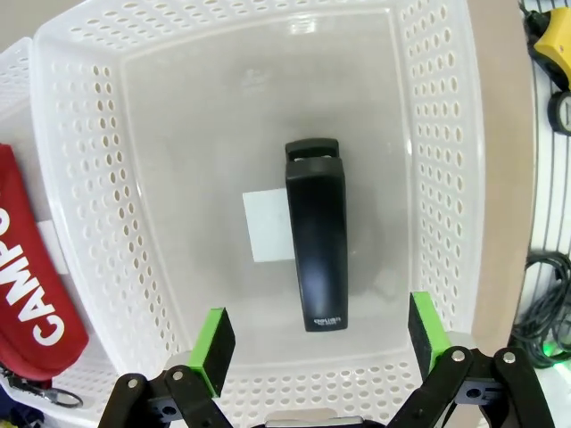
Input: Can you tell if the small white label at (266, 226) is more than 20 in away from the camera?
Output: no
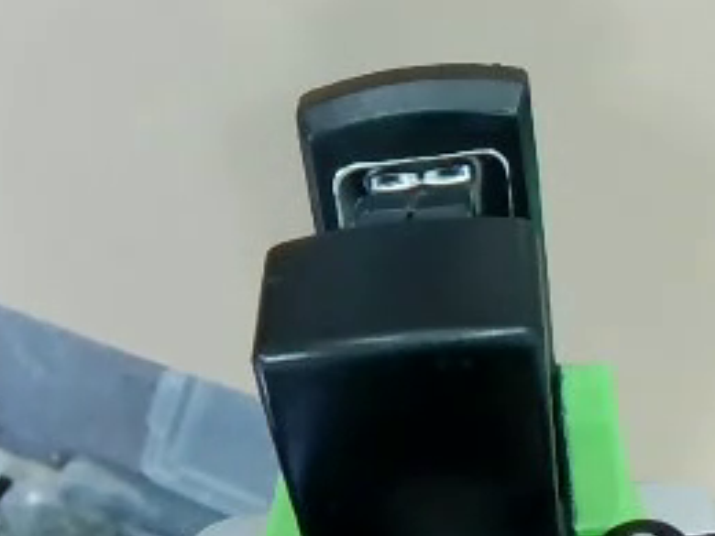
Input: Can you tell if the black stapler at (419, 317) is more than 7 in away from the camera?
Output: no
